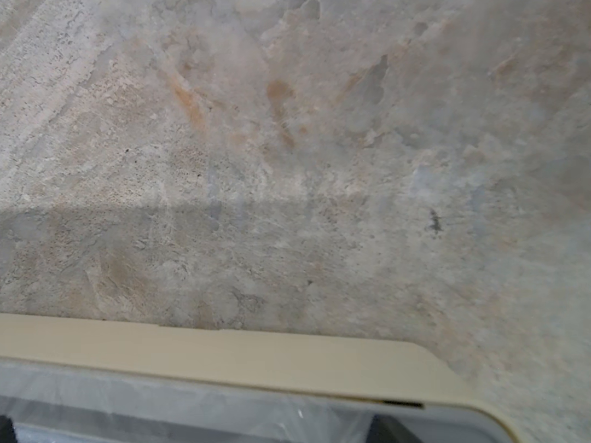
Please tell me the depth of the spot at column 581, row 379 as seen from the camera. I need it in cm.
Looks like 16.8 cm.
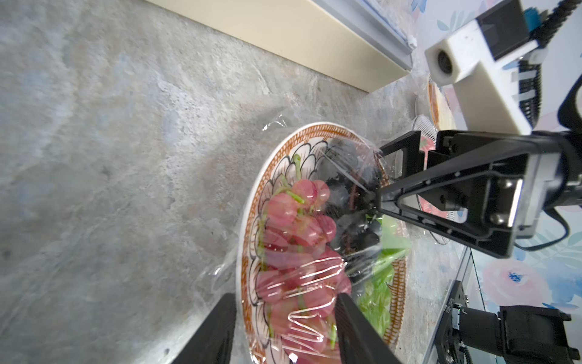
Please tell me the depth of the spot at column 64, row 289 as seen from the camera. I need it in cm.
Looks like 8.8 cm.
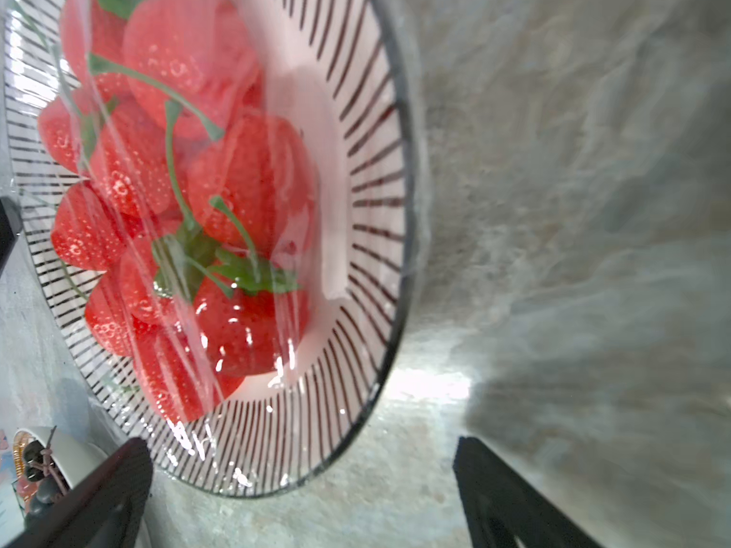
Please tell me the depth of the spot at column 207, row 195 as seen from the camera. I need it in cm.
Looks like 9.2 cm.
